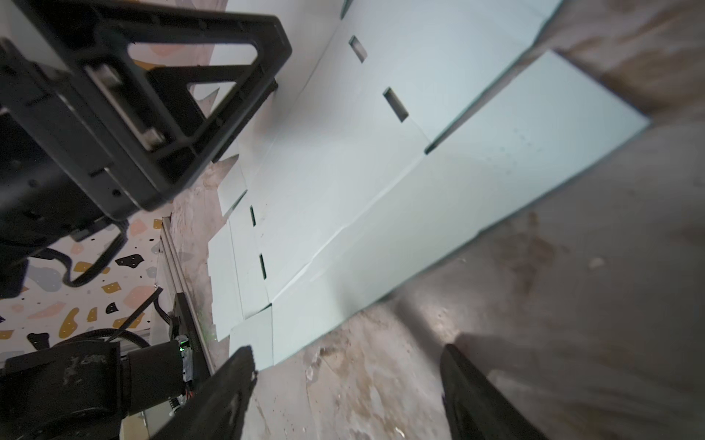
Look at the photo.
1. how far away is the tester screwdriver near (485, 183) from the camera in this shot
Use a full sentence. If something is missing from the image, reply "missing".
missing
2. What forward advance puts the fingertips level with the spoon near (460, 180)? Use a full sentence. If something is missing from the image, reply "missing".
missing
